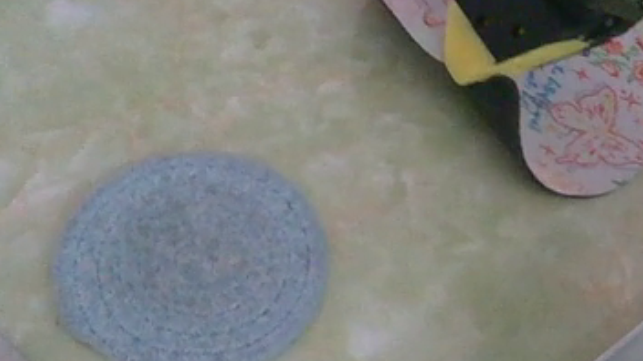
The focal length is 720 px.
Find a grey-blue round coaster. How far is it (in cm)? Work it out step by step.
Position in the image: (192, 263)
Opposite edges: (53, 268), (327, 268)
Size in pixels = 327 − 53 = 274 px
True size ≈ 10.9 cm
Distance = focal length × true size / size in pixels = 720 × 10.9 / 274 = 28.6 cm
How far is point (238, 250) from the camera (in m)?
0.302
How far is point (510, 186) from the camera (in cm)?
35.4
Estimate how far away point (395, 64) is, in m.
0.376
